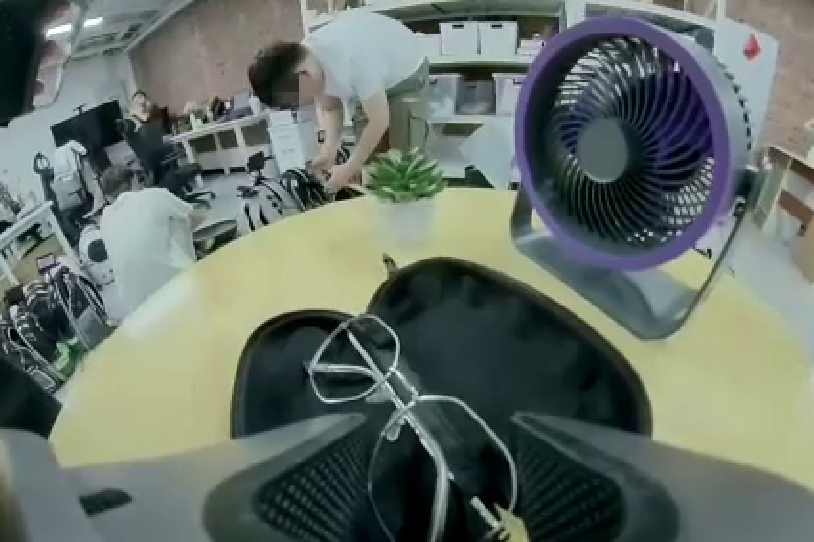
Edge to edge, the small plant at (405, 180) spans 7 cm.
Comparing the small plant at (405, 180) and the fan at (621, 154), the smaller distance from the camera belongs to the fan.
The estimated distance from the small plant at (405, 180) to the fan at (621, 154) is 16 cm.
